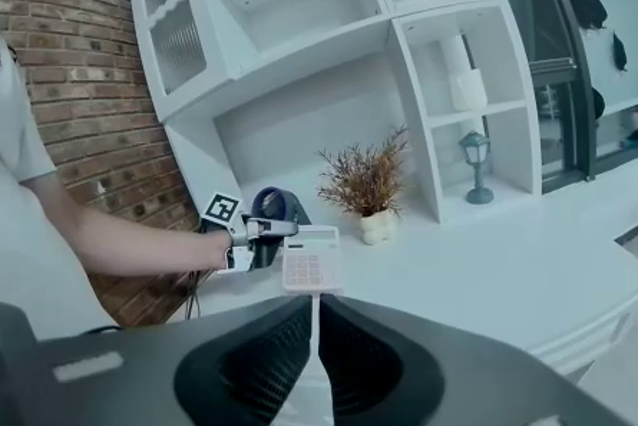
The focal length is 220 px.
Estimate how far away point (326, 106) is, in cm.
76.8
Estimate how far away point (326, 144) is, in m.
0.808
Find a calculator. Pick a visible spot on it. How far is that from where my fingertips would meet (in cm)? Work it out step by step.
Where the fingertips would meet: at (305, 295), depth ≈ 10.7 cm
Calculator: at (313, 251), depth ≈ 43.6 cm
Forward = object depth - fingertip depth = 43.6 - 10.7 = 32.9 cm
Right of the fingertips ≈ -0.4 cm
Down from the fingertips ≈ 6.7 cm
Total distance = sqrt(forward^2 + right^2 + down^2) = sqrt(32.9^2 + (-0.4)^2 + 6.7^2) = 33.6 cm
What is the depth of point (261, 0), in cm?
59.8
